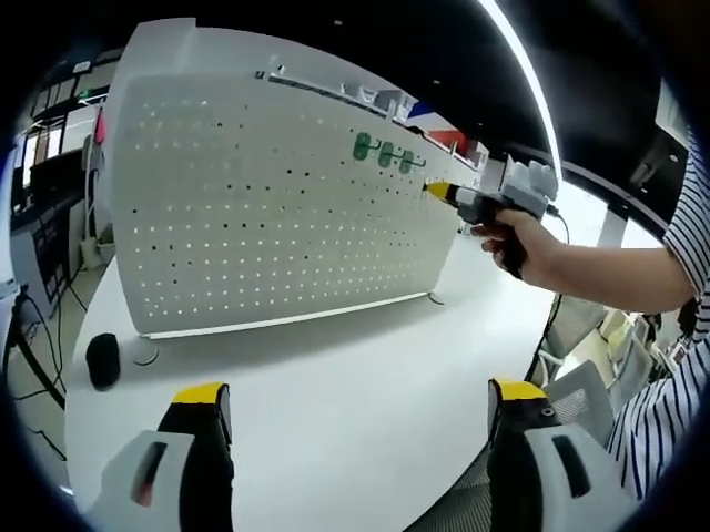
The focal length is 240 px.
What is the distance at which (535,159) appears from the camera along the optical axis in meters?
3.683

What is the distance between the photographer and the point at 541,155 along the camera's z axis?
3380mm

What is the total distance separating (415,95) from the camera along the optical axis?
2.860m

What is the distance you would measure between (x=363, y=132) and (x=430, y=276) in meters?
0.433

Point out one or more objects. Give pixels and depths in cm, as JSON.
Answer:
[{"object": "white table", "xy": [334, 377], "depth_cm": 32.8}]

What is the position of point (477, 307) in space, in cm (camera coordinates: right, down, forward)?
(38.1, 10.5, 66.9)

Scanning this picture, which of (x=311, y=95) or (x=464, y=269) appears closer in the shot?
(x=311, y=95)

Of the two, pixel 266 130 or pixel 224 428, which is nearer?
pixel 224 428

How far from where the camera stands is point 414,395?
0.326 meters

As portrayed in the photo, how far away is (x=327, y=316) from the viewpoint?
1.510ft

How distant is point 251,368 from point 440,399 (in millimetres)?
298

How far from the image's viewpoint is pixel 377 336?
0.443 meters

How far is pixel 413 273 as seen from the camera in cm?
56.5

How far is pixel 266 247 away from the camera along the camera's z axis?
1.046 feet

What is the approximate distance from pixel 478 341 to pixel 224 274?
0.546 metres

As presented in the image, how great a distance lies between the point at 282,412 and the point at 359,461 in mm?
115

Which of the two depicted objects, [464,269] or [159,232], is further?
[464,269]

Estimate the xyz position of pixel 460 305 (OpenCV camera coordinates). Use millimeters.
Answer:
(312, 93, 653)
